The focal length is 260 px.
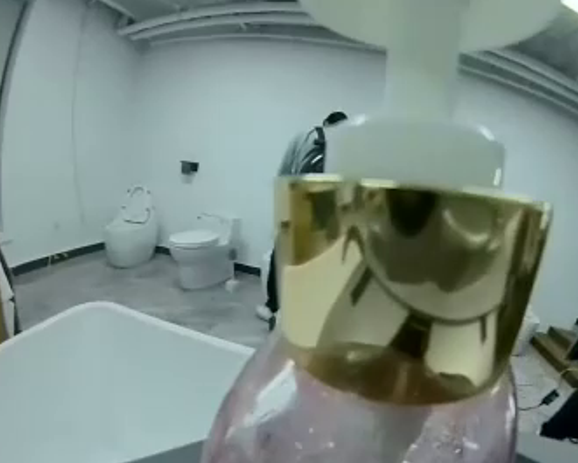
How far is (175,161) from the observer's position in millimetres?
2961

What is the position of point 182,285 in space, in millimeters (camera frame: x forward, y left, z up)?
(2329, 949, -441)

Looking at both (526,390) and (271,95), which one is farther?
(271,95)

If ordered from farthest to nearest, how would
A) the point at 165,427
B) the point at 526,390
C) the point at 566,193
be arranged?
1. the point at 566,193
2. the point at 526,390
3. the point at 165,427

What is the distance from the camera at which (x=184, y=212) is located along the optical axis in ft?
9.74

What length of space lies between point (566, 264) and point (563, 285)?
0.24 meters

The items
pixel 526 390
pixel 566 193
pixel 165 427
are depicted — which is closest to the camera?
pixel 165 427

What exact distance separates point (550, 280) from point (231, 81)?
386.3 cm

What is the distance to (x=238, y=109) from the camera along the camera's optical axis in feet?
8.89

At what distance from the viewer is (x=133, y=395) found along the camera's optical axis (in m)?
0.58

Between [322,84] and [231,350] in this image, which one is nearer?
[231,350]

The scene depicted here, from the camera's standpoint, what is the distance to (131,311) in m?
0.76

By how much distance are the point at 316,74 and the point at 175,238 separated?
1927mm

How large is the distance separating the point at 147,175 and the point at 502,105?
3701 millimetres

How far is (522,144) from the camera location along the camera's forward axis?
1.89 metres

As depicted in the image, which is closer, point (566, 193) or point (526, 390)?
point (526, 390)

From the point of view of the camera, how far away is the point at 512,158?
1.93 metres

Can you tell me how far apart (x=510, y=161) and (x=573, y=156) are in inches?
30.10

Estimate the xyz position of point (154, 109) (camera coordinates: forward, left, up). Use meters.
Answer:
(3.007, 1.544, 1.409)

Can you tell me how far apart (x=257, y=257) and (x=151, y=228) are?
47.26 inches

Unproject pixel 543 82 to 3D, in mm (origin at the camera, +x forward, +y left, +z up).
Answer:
(1602, -2067, 1511)

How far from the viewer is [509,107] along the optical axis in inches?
75.05

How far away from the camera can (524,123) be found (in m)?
1.87
